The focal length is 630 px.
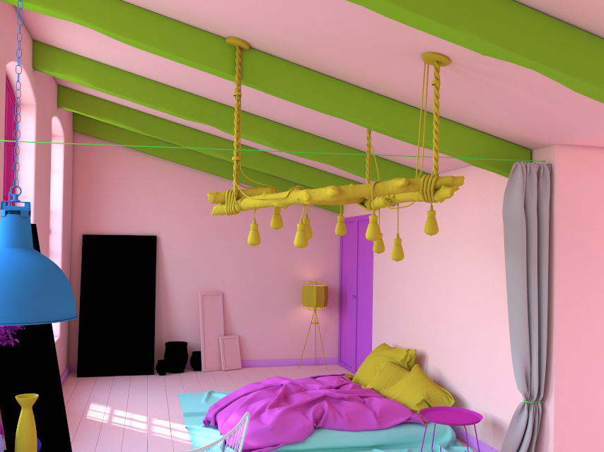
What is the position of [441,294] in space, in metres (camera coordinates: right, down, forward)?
(1.61, 0.80, 7.21)

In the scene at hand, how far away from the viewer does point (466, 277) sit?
6.67m

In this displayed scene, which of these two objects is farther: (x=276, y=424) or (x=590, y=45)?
(x=276, y=424)

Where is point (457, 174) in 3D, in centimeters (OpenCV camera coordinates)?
(171, -57, 694)

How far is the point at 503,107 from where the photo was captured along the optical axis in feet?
15.7

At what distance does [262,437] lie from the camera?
19.7ft

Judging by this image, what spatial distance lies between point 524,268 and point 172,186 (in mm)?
6626

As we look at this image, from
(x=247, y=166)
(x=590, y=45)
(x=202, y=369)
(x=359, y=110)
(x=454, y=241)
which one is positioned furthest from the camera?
(x=202, y=369)

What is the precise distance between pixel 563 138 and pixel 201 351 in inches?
270

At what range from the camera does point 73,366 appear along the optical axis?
9931 mm

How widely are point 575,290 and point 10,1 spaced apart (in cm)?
499

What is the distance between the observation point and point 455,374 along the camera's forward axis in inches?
269

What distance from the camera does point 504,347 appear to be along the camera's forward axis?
5913mm

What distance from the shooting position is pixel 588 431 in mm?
5243

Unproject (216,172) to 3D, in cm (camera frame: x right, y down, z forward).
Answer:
(-142, -89, 1046)

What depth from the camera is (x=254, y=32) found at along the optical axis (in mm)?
4668

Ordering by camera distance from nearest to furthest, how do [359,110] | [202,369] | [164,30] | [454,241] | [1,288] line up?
[1,288]
[164,30]
[359,110]
[454,241]
[202,369]

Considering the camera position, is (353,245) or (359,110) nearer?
(359,110)

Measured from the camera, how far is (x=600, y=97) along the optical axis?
3.48 metres

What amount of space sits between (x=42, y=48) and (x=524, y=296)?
17.4 feet

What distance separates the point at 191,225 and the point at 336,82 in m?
5.83

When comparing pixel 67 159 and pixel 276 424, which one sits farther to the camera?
pixel 67 159

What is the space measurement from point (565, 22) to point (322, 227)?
7807mm
